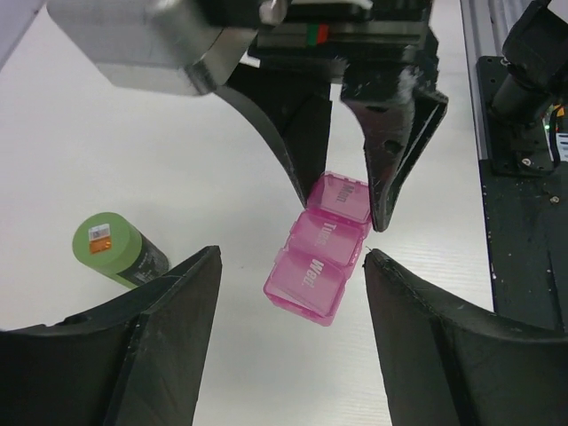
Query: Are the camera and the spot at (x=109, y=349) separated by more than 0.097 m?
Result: nope
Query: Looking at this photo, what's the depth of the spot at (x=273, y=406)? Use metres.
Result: 0.33 m
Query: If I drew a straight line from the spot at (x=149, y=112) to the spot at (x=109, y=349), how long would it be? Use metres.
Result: 0.49 m
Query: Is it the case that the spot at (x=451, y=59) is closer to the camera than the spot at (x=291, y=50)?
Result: nope
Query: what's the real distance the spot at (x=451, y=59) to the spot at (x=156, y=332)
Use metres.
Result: 0.57 m
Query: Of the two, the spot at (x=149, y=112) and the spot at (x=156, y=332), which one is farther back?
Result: the spot at (x=149, y=112)
